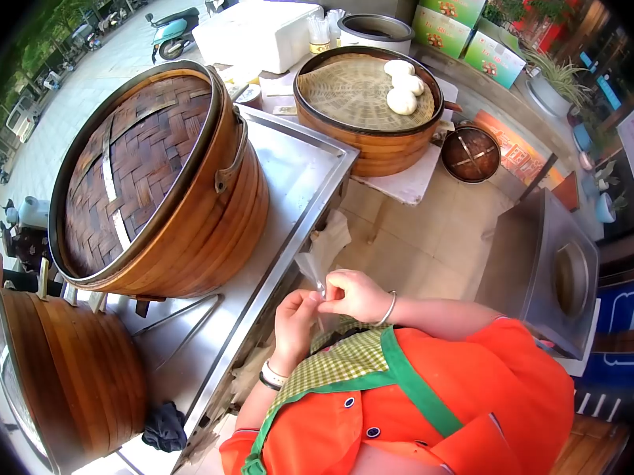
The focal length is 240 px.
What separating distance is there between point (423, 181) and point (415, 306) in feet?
1.510

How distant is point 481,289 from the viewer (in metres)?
0.993

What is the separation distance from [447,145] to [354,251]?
921mm

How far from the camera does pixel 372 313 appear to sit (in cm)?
33.3

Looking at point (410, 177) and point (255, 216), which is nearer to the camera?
point (255, 216)

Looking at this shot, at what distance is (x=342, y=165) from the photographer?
1.719 ft

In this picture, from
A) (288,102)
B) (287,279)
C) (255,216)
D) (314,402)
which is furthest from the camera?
(288,102)

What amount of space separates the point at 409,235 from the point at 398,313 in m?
1.143

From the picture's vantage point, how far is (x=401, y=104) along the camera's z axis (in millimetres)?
529

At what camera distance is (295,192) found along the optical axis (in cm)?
53.9

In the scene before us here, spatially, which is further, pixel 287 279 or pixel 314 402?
pixel 287 279

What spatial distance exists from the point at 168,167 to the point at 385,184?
55.8cm

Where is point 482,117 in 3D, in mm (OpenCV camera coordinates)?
(1009, -747, 1099)

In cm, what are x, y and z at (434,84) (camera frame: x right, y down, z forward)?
(34.3, -45.8, 55.4)

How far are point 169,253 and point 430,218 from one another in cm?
143.6

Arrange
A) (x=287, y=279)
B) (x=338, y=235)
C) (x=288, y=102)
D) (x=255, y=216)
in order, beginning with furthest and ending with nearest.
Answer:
(x=288, y=102) > (x=338, y=235) > (x=287, y=279) > (x=255, y=216)

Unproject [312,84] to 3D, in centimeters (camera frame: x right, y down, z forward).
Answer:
(-1.4, -42.8, 58.0)

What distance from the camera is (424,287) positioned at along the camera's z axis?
1.298 metres

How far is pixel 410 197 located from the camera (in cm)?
64.5

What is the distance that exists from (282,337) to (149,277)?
208mm

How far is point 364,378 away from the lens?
0.688 feet

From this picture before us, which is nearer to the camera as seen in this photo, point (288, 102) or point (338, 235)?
point (338, 235)

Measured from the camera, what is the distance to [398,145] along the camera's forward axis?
0.539 metres
